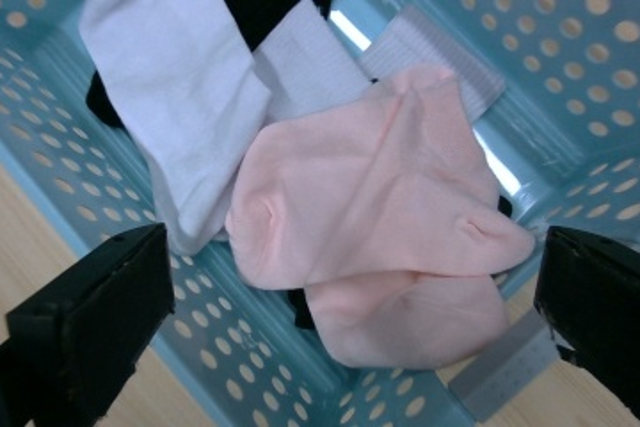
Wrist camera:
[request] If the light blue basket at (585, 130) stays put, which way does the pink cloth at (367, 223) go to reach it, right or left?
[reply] right
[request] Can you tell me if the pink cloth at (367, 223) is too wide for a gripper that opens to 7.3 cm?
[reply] yes
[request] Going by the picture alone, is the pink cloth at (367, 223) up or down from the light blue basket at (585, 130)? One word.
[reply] down
